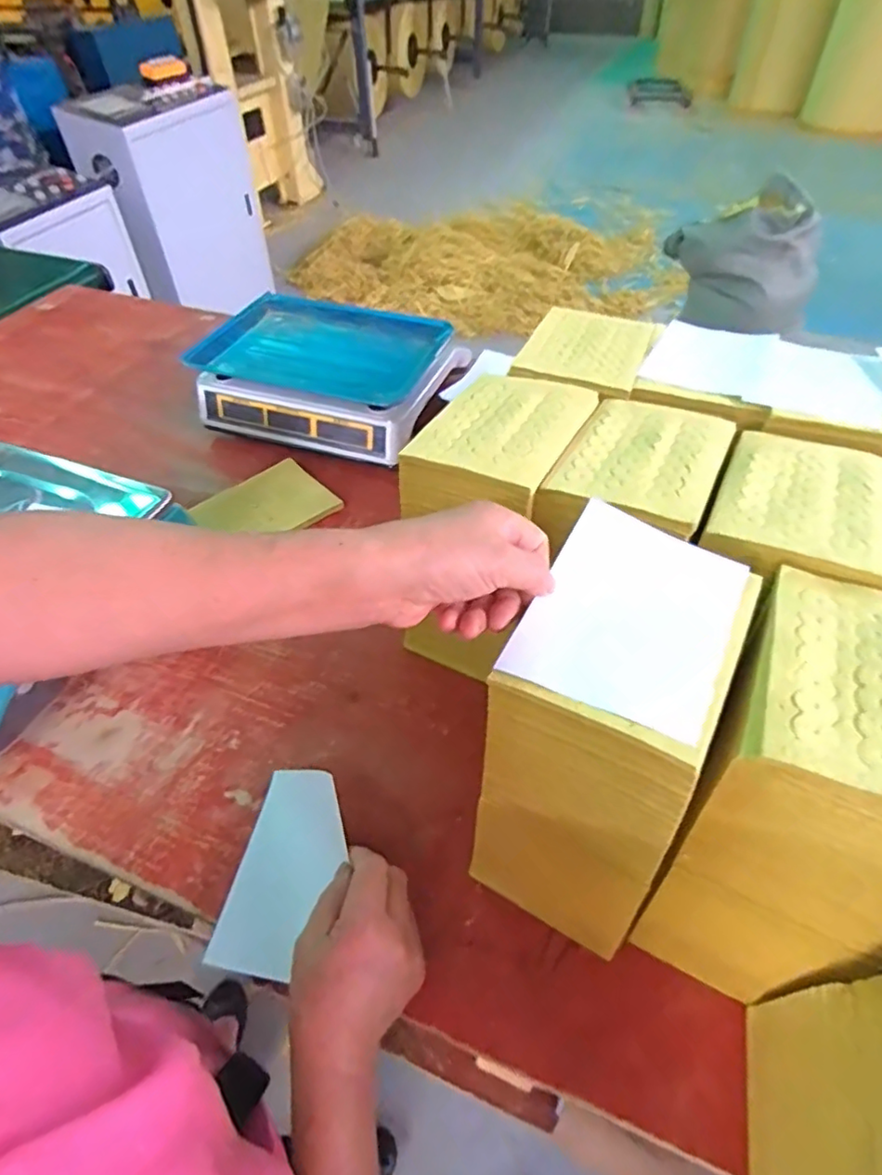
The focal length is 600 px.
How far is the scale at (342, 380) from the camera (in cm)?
87.1
